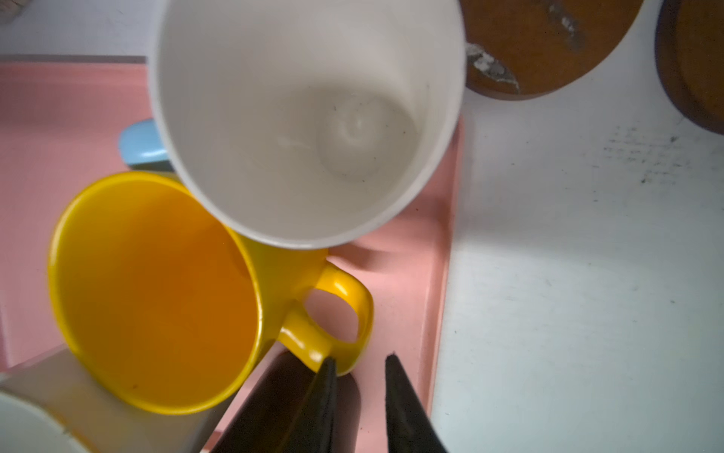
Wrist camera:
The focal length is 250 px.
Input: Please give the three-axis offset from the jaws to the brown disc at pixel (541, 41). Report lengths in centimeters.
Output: right 9.8, up 10.9, forward 10.3
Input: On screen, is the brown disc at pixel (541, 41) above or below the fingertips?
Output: above
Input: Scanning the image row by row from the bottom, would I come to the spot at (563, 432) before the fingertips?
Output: yes
